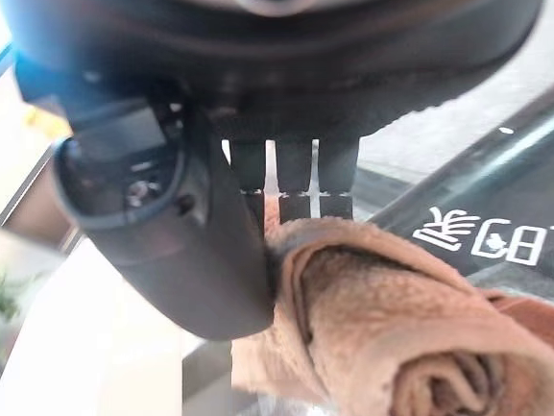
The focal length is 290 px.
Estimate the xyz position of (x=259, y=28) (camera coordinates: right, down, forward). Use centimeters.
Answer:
(-0.3, -2.7, 4.5)

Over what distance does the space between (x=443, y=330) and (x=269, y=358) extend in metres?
0.059

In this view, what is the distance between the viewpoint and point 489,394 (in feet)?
0.224

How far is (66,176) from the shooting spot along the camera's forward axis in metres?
0.056

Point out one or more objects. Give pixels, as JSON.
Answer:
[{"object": "cloth", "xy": [391, 336]}]

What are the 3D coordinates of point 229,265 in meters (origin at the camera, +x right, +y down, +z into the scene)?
(-0.011, 0.014, 0.070)

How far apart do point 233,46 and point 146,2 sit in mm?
13

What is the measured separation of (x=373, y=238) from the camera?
7.7cm

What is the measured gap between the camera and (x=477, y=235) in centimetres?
15.8

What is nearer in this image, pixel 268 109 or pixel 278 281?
pixel 268 109

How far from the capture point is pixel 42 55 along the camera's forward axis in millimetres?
46

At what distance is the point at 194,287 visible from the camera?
6.8cm

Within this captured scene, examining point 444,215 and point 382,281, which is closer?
point 382,281

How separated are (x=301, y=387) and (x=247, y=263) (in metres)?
0.049

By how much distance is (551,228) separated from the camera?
0.140 metres

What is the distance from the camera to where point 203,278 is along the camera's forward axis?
67 millimetres

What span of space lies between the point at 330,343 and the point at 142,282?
48 mm

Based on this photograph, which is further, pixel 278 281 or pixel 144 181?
pixel 278 281
